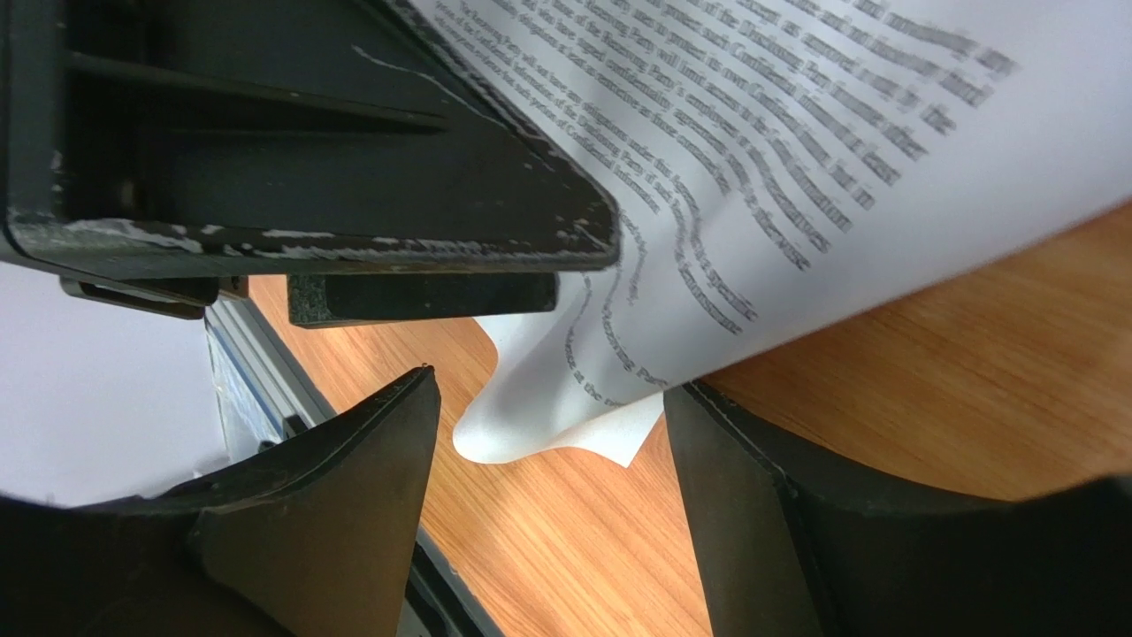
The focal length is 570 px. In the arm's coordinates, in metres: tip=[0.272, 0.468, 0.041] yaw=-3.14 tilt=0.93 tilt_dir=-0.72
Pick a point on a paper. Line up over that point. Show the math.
Paper: at (835, 144)
Going straight down, the gripper lands at: (579, 372)
Offset right in the image ≈ 0.054 m
Offset up in the image ≈ 0.060 m
Image right, in the arm's axes = (cos(yaw), sin(yaw)) = (cos(-3.14), sin(-3.14)) = (-1.000, -0.002)
Image up, in the arm's axes = (-sin(yaw), cos(yaw)) = (0.002, -1.000)
Move = offset right · image right + offset up · image up = 0.054 · (-1.000, -0.002) + 0.060 · (0.002, -1.000) = (-0.054, -0.060) m
Goal = tip + move = (0.272, 0.468) + (-0.054, -0.060) = (0.218, 0.408) m
Length of the move = √((-0.054)² + (-0.060)²) = 0.081 m
Lined up already (within 0.02 m)? 0.081 ≥ 0.02, so no
